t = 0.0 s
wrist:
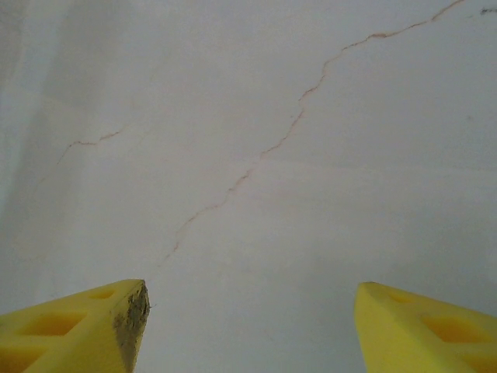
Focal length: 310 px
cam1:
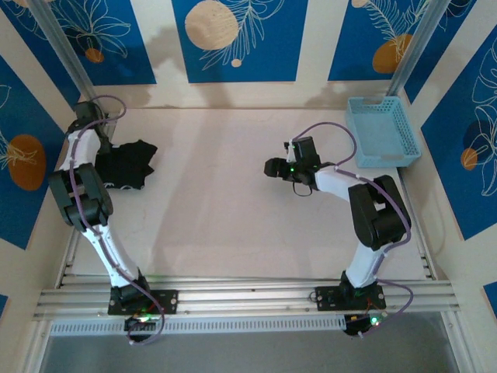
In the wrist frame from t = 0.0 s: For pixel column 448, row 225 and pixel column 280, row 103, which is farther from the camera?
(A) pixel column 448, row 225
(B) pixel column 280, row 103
(B)
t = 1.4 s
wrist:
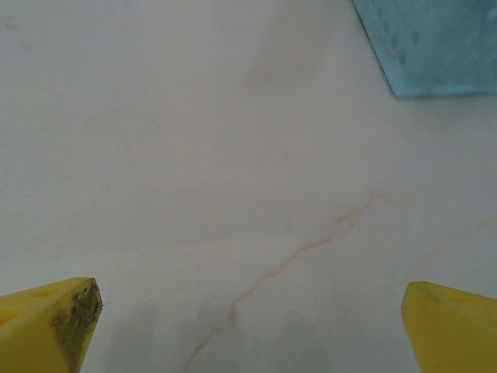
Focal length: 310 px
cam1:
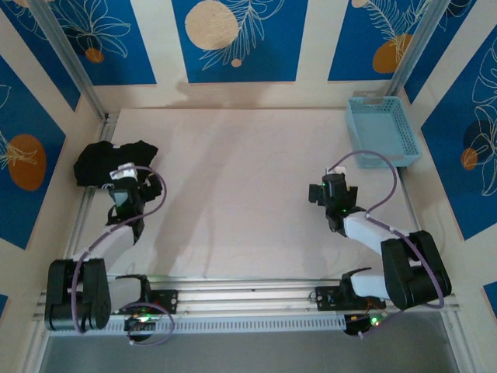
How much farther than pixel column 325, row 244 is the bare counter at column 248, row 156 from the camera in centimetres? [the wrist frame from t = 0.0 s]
2.9 cm
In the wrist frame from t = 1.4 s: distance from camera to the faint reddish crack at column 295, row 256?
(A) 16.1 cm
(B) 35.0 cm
(A)
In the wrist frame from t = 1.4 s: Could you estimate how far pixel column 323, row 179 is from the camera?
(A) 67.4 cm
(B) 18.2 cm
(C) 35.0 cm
(B)
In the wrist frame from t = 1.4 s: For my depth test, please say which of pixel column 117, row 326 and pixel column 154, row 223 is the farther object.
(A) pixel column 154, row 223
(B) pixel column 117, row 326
(A)
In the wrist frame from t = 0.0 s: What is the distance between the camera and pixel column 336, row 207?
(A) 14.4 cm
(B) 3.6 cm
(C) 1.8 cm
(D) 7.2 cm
(A)
